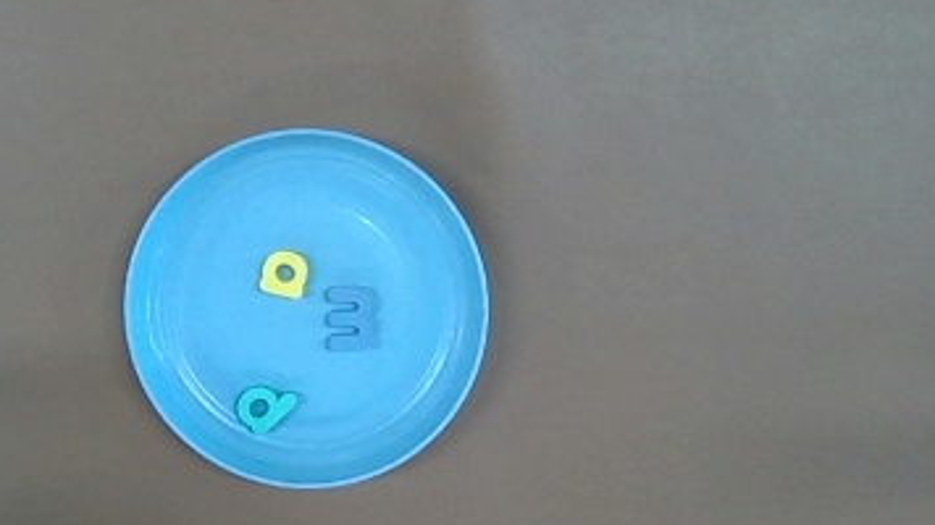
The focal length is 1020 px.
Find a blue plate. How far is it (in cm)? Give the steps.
Location: (418, 219)
Edges: (124, 309), (489, 309)
Size in pixels = 489 - 124 = 365 px
Real size ≈ 20.0 cm
Depth = focal length · real size / size in pixels = 1020 · 20.0 / 365 = 55.9 cm
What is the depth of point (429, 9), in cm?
55.4
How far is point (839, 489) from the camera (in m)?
0.584
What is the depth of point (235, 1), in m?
0.555
